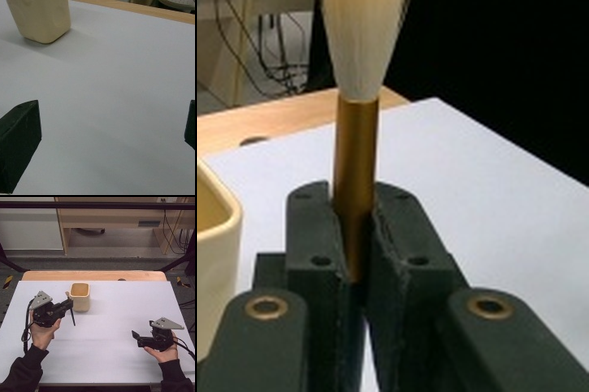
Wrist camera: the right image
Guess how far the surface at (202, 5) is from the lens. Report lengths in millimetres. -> 1468 mm
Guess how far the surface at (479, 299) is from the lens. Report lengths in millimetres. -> 76 mm
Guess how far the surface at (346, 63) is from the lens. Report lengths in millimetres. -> 89 mm
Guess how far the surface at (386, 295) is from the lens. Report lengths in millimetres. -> 85 mm
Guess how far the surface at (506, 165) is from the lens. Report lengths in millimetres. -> 568 mm
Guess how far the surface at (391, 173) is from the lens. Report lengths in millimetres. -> 501 mm
